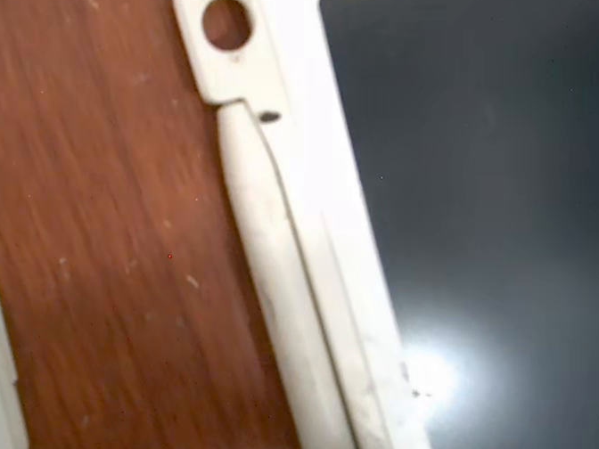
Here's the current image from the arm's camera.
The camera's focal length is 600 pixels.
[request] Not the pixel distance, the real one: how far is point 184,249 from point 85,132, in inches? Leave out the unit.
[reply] 0.9
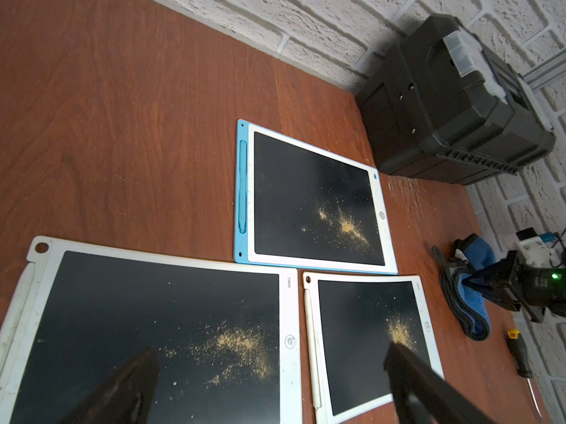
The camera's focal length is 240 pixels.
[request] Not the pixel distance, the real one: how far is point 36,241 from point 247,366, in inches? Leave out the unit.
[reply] 8.3
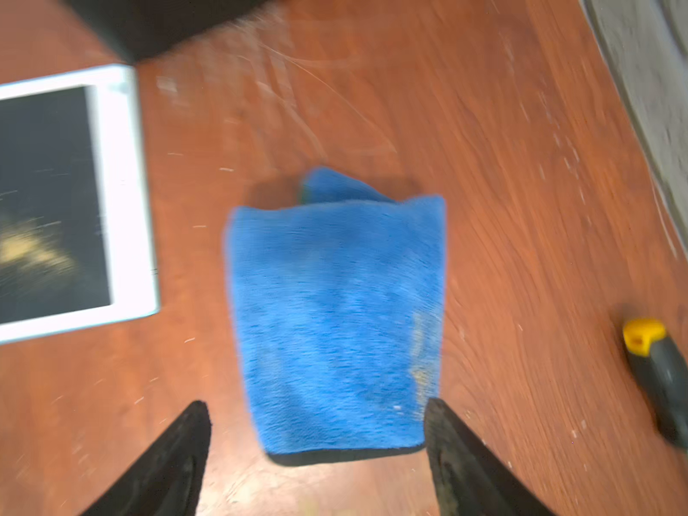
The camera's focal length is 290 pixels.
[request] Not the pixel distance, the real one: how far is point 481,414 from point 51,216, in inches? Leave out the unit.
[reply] 14.3
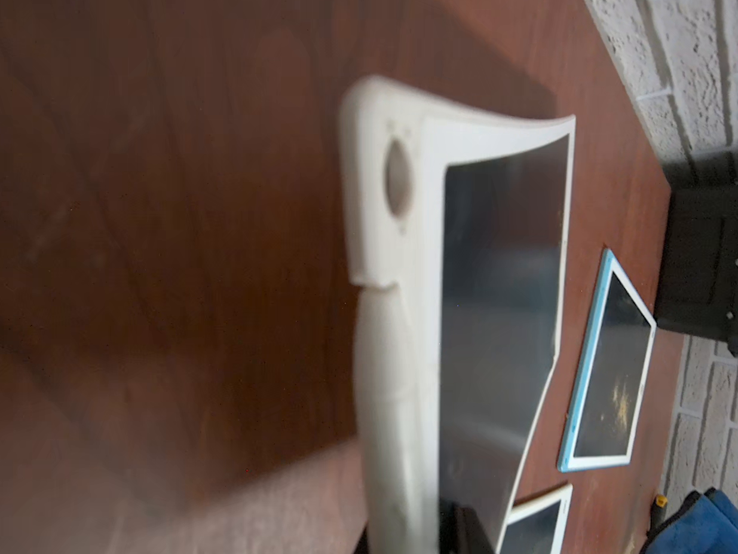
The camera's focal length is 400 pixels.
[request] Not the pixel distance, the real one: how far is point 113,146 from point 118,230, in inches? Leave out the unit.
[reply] 0.7
